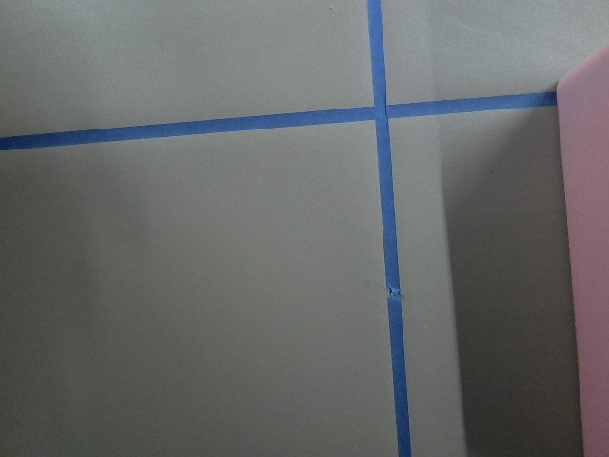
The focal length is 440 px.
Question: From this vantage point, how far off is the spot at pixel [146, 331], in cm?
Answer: 34.2

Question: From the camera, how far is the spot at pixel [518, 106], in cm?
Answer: 32.6

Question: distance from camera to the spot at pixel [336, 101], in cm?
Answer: 33.0

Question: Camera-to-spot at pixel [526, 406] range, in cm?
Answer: 33.3

